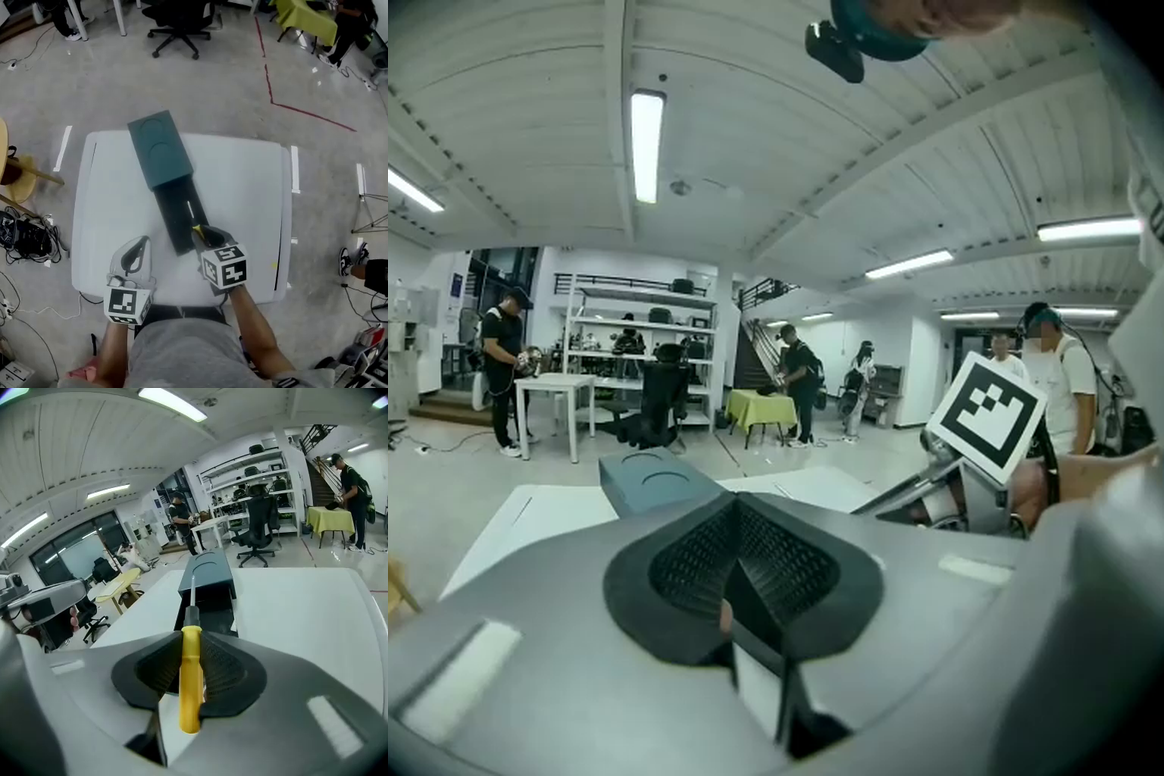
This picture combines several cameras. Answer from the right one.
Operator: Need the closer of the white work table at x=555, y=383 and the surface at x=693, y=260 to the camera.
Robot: the white work table at x=555, y=383
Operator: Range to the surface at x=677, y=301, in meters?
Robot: 2.841 meters
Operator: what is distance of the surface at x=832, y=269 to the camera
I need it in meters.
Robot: 3.791 meters
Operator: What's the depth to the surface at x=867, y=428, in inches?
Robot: 172.9 inches
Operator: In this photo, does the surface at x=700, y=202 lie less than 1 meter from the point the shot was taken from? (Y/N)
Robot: N
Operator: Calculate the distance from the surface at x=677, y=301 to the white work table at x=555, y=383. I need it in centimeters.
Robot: 191.0 centimeters
